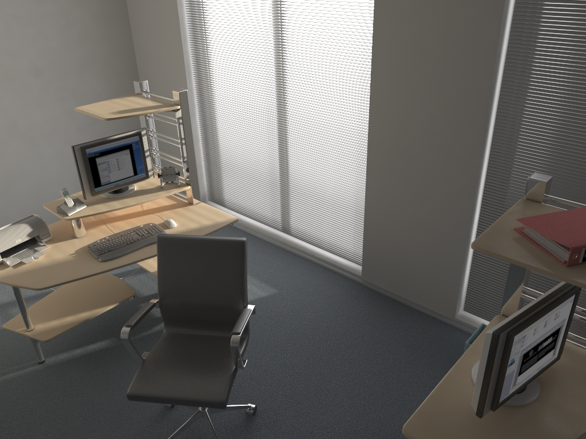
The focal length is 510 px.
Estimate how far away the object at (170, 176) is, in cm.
363.5
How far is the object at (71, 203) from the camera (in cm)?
332.6
